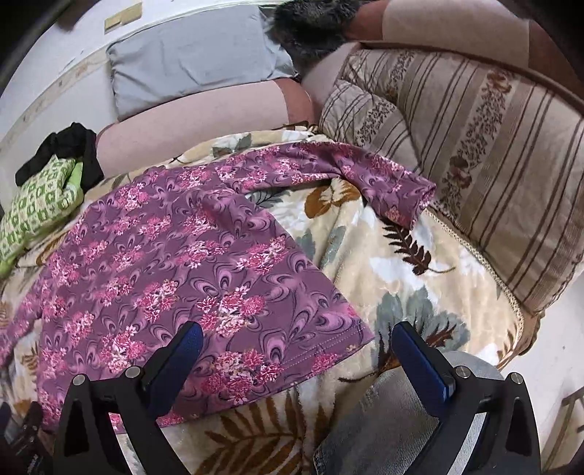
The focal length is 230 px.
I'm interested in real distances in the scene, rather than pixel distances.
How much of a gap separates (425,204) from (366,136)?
0.284 metres

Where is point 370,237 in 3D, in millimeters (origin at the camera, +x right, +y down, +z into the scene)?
(105, -28, 296)

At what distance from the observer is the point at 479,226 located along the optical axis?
248 millimetres

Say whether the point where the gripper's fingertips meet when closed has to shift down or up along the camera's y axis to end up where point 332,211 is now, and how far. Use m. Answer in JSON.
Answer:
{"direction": "up", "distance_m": 0.110}

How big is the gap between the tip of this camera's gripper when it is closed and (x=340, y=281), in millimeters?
152

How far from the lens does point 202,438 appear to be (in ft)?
0.528

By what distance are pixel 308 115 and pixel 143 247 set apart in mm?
625

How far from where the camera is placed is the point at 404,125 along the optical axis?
37.5cm

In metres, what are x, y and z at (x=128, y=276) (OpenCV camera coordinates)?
(-0.255, 0.028, 0.278)

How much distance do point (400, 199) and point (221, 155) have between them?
1.607ft

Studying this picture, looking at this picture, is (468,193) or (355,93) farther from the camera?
(355,93)

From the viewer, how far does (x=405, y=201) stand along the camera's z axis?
0.286 metres

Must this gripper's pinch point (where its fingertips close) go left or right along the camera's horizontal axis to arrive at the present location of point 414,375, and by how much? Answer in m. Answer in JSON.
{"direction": "right", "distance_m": 0.054}

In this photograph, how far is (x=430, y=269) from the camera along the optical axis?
0.244m

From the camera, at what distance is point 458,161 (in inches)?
10.62

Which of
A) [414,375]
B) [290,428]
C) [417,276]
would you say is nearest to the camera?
[414,375]

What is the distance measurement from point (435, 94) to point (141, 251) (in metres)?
0.620

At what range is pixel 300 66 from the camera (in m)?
0.627

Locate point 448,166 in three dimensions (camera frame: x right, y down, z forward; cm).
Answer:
(26.2, -15.6, 29.1)

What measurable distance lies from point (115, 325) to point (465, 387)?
33.6cm

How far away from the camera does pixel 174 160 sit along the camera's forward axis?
54.3cm

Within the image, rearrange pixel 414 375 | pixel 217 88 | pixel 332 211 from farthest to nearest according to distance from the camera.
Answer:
pixel 217 88, pixel 332 211, pixel 414 375

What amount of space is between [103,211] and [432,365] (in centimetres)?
58.2

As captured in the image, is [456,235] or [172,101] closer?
[456,235]

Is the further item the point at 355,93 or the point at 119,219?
the point at 355,93

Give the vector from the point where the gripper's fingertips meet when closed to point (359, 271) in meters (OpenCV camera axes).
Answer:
(0.081, -0.020, 0.143)

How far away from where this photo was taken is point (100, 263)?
307 mm
